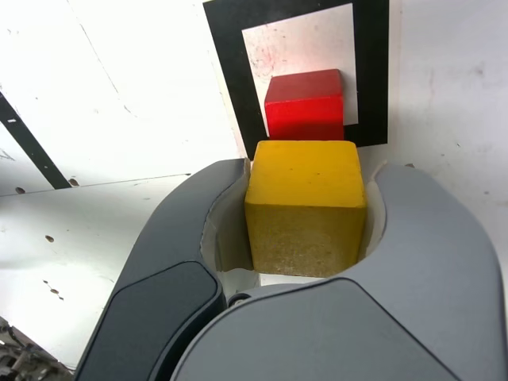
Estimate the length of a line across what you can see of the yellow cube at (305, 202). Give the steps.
Real size ≈ 5.3 cm
Edge pixels: (305, 140), (305, 275)
Apparent size = 275 - 140 = 135 px
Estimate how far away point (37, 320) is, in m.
0.47
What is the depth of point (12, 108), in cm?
23.5
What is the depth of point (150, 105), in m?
0.22
